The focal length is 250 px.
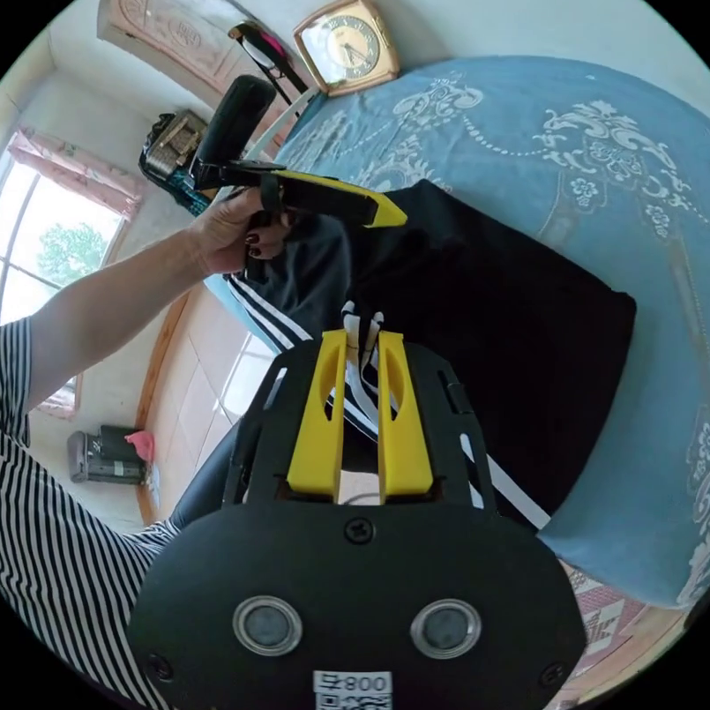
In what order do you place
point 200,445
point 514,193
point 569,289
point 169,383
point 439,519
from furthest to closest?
1. point 169,383
2. point 200,445
3. point 514,193
4. point 569,289
5. point 439,519

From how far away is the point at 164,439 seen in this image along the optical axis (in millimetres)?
2197

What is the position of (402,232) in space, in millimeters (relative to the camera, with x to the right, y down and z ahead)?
(67, -172, 317)

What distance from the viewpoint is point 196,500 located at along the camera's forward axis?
31.8 cm

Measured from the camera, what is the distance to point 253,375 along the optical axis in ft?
4.700

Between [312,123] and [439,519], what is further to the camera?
[312,123]

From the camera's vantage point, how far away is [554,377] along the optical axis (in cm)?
19.0

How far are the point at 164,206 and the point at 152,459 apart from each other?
9.990 feet

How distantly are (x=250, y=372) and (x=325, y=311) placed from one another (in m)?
1.264

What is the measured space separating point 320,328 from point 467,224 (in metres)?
0.248

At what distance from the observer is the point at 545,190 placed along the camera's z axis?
0.230 m

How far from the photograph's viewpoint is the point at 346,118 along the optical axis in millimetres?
568

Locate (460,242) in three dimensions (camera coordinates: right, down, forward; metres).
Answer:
(0.127, -0.134, 0.260)

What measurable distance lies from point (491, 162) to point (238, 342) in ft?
5.580

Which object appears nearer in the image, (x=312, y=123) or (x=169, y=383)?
(x=312, y=123)

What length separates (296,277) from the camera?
1.336 feet

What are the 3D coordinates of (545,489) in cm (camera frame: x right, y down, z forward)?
(17.5, 12.8, 16.9)

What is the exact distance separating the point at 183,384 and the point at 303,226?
229.7cm

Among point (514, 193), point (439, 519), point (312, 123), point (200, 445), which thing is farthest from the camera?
point (200, 445)

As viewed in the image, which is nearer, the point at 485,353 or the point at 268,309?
the point at 485,353

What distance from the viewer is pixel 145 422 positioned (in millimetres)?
2767

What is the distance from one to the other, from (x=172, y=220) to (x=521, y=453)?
337.2cm

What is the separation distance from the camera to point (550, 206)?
0.738 ft
